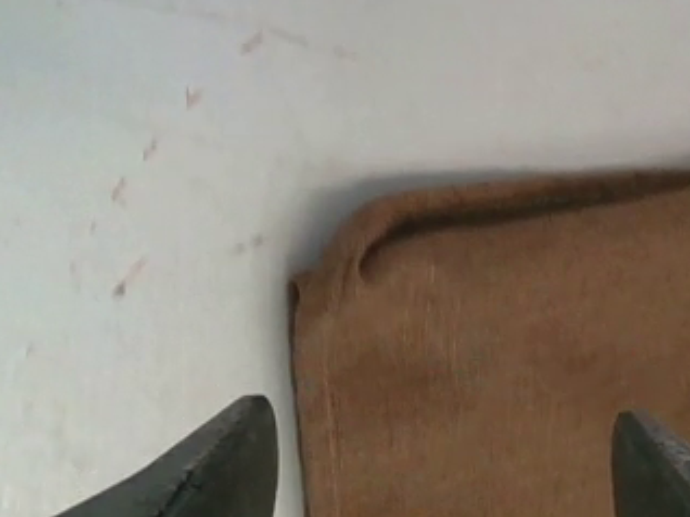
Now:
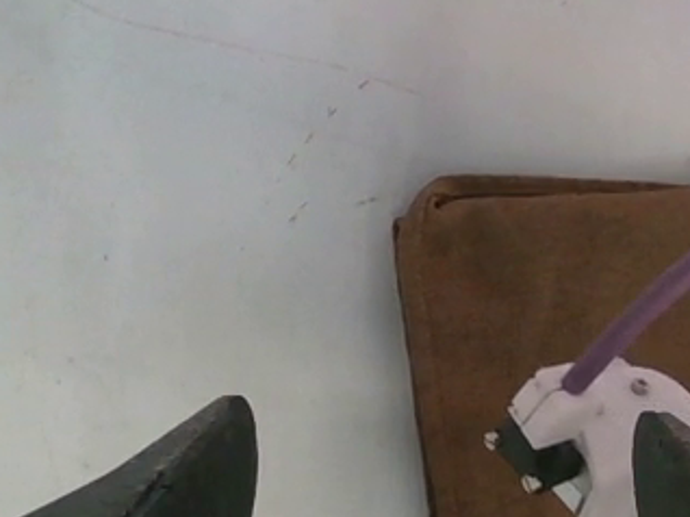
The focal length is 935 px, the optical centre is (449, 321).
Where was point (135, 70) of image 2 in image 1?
out of view
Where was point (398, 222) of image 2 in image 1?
[298, 279]
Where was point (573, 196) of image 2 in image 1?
[563, 216]
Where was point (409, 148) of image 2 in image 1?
[321, 150]
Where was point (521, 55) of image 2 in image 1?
out of view
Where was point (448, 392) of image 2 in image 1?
[356, 513]
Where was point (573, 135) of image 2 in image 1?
[572, 107]
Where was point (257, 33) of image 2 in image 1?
out of view
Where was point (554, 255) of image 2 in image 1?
[525, 306]
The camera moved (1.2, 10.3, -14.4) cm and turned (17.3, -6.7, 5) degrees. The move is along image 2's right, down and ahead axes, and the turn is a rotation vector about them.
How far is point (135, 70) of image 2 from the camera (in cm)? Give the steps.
Same point in image 1: out of view, so can't triangulate
Depth by eye ≈ 33.4 cm
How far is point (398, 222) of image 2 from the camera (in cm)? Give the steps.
Same point in image 1: (298, 279)
Lens distortion: small
Without the rotation = (298, 279) rotated by (-17.3, 6.7, -5) degrees = (415, 575)
Parallax in y = 575 - 222 = 353 px
Pixels from centre = 575 - 321 = 254 px
Depth = (focal length * move down - pixels from centre * move ahead) / parallax = (935 * 10.3 - 254 * (-14.4)) / 353 = (9630.5 - (-3657.6)) / 353 = 13288.1 / 353 = 37.6 cm
